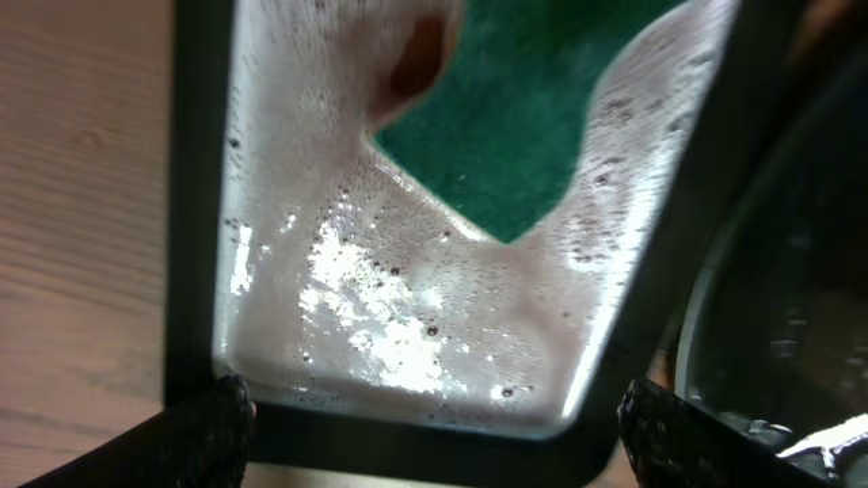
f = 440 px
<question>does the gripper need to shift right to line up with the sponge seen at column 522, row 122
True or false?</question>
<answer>True</answer>
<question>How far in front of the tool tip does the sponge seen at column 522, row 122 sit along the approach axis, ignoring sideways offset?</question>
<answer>Along where the gripper points, the separation between its tips and the sponge seen at column 522, row 122 is 8.0 cm.</answer>
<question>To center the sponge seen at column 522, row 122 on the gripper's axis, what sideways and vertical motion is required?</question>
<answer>Aligning the claw with the sponge seen at column 522, row 122 in gripper coordinates takes 2.9 cm right and 4.4 cm up.</answer>
